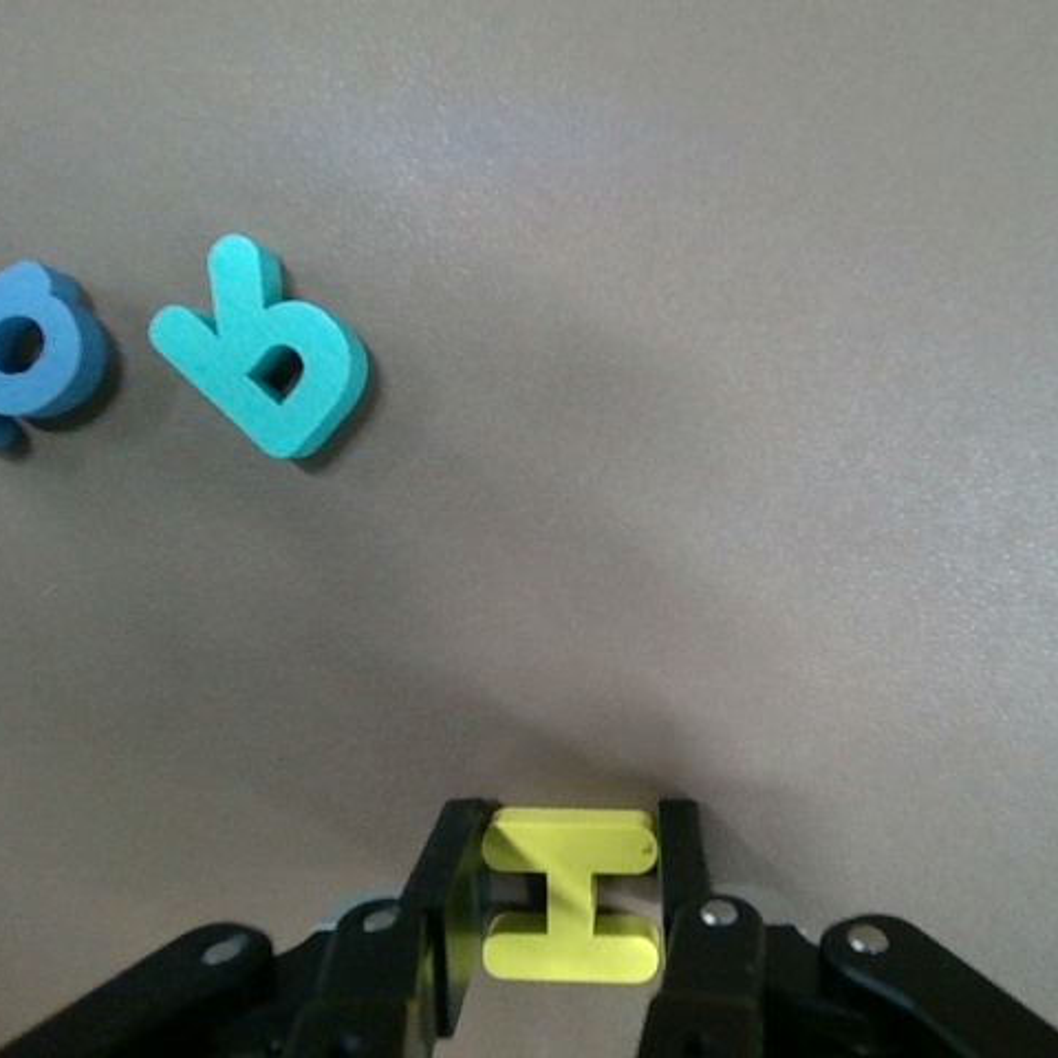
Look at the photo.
The 3D distance between the teal letter at <261, 349> and the blue rounded letter at <3, 355> comes to 5.1 cm.
Edge to edge, the teal letter at <261, 349> spans 3.0 cm.
